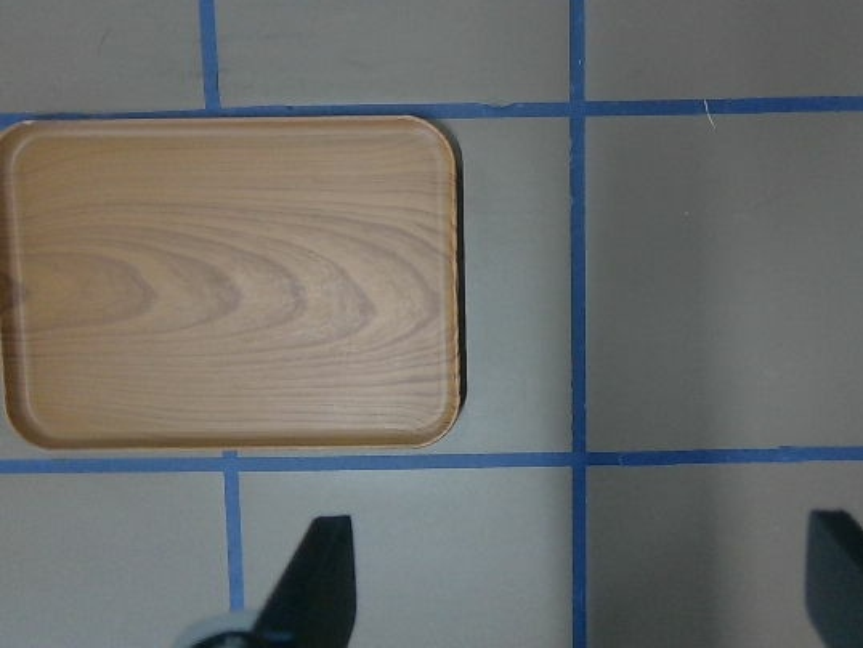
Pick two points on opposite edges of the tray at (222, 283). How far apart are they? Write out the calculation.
Actual size ≈ 22.4 cm
Edges: (229, 118), (232, 445)
Size in pixels = sqrt((232 - 229)^2 + (445 - 118)^2) = 327 px
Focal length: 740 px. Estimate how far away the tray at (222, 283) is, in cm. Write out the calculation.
Distance = focal length * actual size / size in pixels = 740 * 22.4 / 327 = 50.7 cm
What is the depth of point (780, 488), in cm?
52.2
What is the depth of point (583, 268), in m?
0.507
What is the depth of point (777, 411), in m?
0.516
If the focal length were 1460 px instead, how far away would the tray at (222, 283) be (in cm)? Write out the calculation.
Distance = focal length * actual size / size in pixels = 1460 * 22.4 / 327 = 100.0 cm
